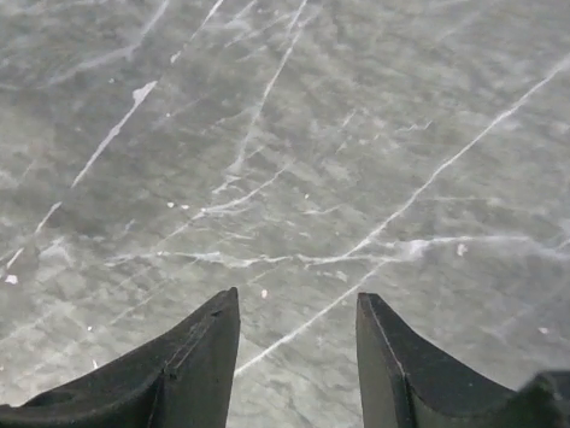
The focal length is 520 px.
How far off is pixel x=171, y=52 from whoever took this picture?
41.5cm
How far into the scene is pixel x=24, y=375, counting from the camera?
35.9cm
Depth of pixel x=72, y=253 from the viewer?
37.8cm
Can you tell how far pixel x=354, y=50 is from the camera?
40.4cm
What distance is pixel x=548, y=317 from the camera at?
34.2cm
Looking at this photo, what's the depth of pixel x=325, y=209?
37.3cm
